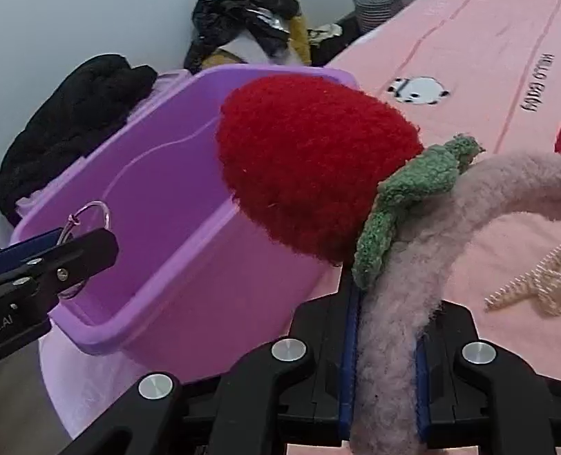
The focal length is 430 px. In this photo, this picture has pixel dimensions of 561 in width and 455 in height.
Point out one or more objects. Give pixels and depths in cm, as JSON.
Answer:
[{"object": "fluffy pink headband", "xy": [405, 357], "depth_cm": 8.7}]

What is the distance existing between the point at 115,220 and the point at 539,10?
3.208 ft

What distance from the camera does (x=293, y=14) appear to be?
1671 mm

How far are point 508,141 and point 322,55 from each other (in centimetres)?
168.2

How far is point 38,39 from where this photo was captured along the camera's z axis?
4.338 feet

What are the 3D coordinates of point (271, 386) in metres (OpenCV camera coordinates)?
(-0.003, 0.029, 0.074)

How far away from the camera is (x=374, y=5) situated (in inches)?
73.69

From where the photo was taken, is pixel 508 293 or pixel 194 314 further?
pixel 508 293

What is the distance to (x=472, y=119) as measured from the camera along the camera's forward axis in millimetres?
573

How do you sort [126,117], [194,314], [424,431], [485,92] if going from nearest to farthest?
[424,431] → [194,314] → [485,92] → [126,117]

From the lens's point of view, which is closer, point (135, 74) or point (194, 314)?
point (194, 314)

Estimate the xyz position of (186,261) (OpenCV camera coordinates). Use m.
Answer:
(-0.067, 0.025, 0.296)

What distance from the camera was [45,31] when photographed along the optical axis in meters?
1.327

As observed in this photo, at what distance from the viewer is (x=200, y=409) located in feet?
0.252

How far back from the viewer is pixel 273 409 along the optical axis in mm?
70

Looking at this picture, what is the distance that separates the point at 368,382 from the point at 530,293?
0.359 m

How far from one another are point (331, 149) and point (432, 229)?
0.037 metres

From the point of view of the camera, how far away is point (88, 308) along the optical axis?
1.548 feet
